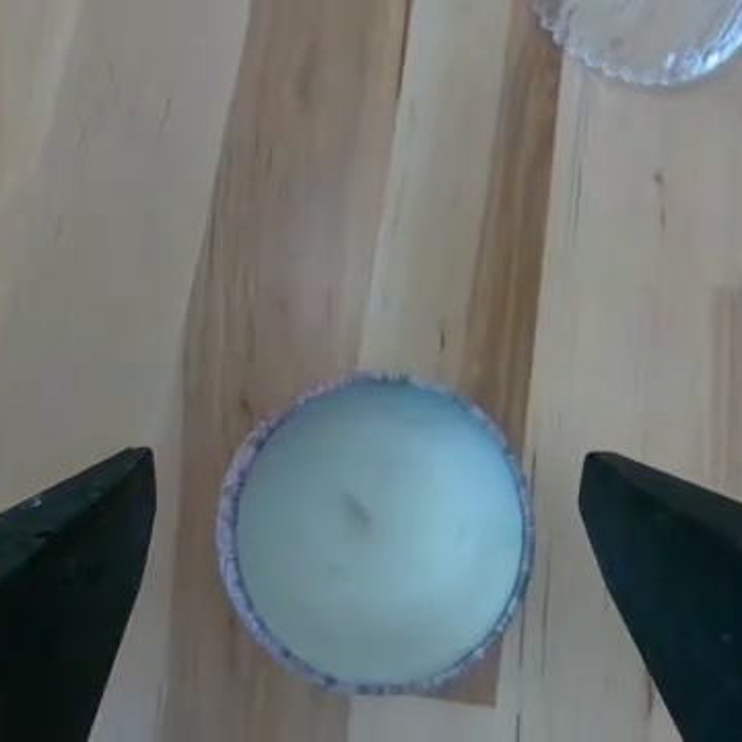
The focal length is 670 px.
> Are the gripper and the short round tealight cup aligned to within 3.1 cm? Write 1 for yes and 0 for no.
1
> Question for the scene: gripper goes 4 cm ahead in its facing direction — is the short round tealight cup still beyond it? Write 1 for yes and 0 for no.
0
